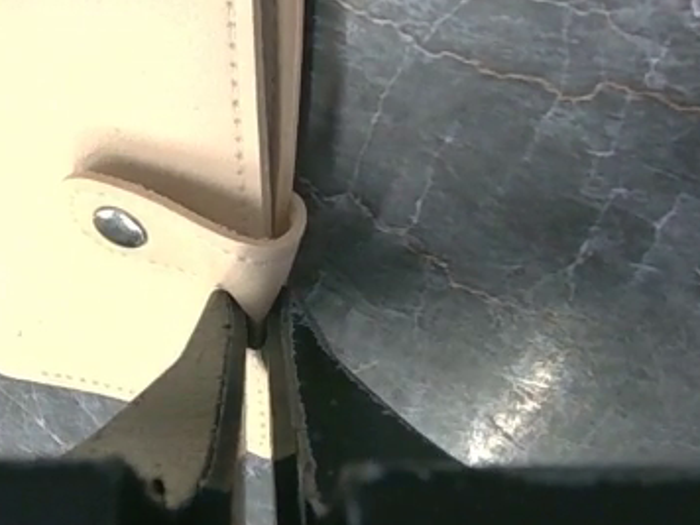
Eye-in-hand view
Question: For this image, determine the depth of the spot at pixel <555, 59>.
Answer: Approximately 11.3 cm.

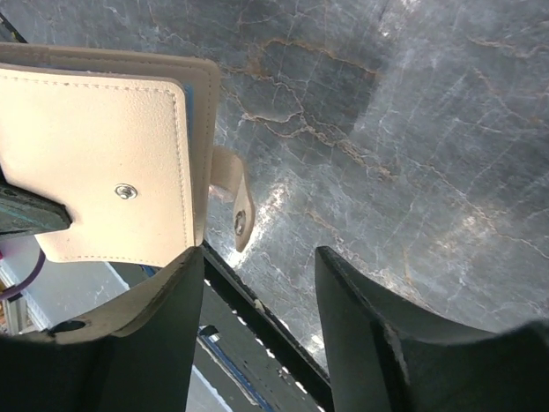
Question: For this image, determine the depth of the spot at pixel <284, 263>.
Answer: Approximately 24.7 cm.

